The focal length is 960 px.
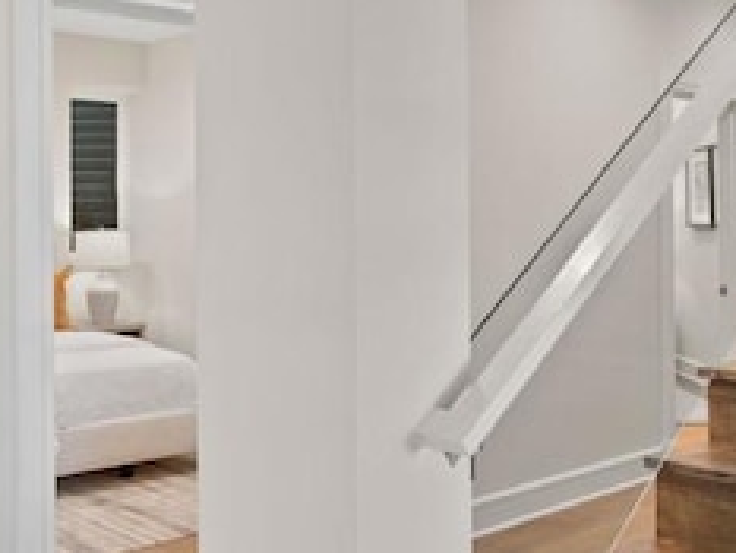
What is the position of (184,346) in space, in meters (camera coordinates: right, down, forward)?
(-1.33, 0.49, 6.81)

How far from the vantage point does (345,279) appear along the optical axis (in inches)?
60.0

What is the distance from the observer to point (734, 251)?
2457mm

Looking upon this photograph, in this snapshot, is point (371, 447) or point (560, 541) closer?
point (371, 447)

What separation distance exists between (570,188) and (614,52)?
5.70ft

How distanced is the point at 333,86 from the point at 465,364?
21.6 inches

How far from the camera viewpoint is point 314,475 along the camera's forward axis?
1.59 m

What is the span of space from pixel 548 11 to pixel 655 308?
240 cm

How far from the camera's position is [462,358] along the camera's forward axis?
173cm

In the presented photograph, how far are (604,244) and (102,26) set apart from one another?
5290mm

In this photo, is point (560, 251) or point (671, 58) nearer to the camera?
point (560, 251)

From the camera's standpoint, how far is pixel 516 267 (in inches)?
78.7

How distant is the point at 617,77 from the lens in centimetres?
314

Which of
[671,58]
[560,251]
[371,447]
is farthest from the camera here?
[671,58]

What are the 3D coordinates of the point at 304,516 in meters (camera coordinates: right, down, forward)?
(-0.11, 0.39, 1.61)

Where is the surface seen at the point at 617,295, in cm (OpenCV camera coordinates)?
(47, 3, 193)

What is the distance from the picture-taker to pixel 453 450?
1600 mm

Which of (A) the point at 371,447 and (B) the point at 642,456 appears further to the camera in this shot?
(B) the point at 642,456

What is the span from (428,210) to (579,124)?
1681mm

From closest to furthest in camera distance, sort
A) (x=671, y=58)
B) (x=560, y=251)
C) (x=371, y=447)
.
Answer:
(x=371, y=447) < (x=560, y=251) < (x=671, y=58)

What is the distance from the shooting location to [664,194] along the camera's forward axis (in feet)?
6.50

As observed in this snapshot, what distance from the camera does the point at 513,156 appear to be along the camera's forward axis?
3693 mm

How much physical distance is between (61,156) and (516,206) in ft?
14.8
